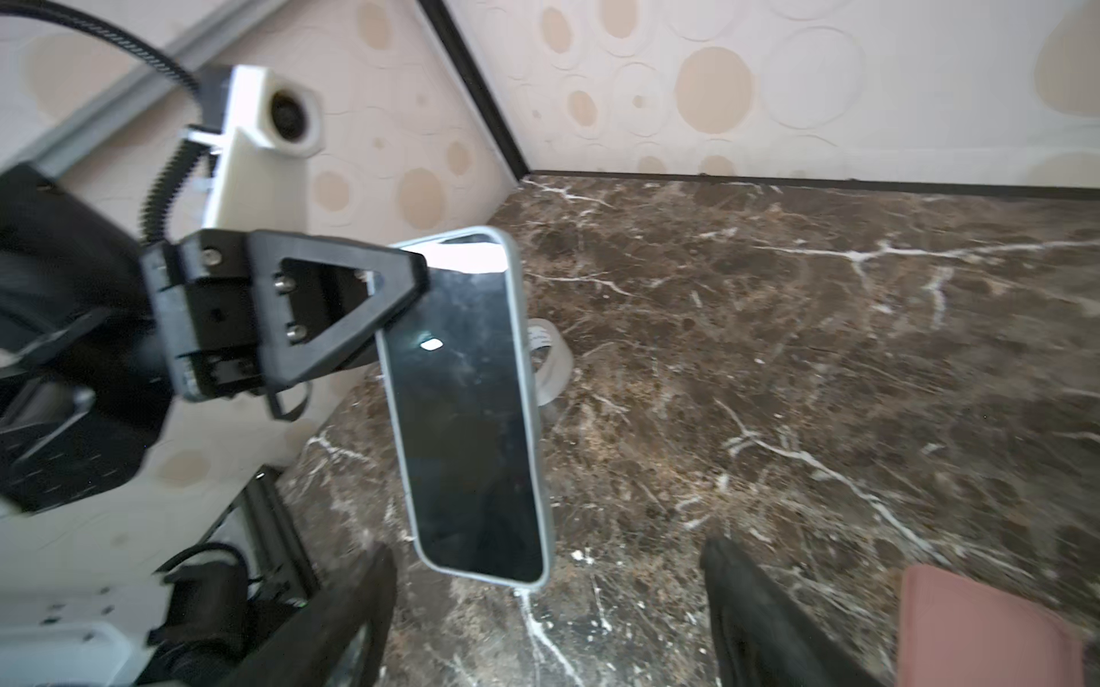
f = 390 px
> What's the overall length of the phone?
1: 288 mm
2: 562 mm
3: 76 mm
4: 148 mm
4
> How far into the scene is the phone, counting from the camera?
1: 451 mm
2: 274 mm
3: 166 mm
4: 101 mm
3
